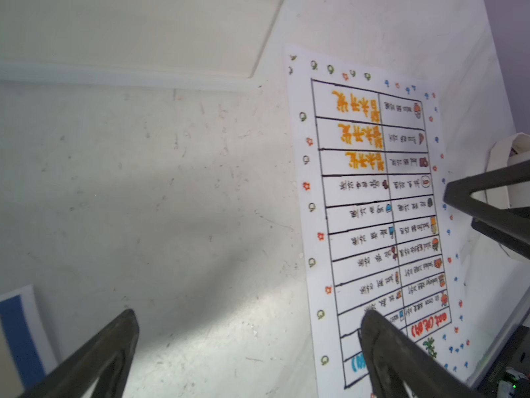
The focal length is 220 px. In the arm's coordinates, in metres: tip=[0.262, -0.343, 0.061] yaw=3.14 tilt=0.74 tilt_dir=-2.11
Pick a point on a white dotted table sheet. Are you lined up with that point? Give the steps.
White dotted table sheet: pixel (381, 245)
Going straight down, the gripper lands at: (222, 295)
Gap right in the picture ≈ 0.144 m
Gap up in the picture ≈ 0.023 m
Picture right, in the arm's axes = (cos(yaw), sin(yaw)) = (cos(3.14), sin(3.14)) = (-1.000, 0.002)
Picture up, in the arm's axes = (-sin(yaw), cos(yaw)) = (-0.002, -1.000)
Move = gap right × picture right + gap up × picture up = 0.144 × (-1.000, 0.002) + 0.023 × (-0.002, -1.000) = (-0.144, -0.023) m
Target = tip + move = (0.262, -0.343) + (-0.144, -0.023) = (0.118, -0.366) m
Length of the move = √((-0.144)² + (-0.023)²) = 0.146 m
Lined up (within 0.02 m)? 0.146 ≥ 0.02, so no
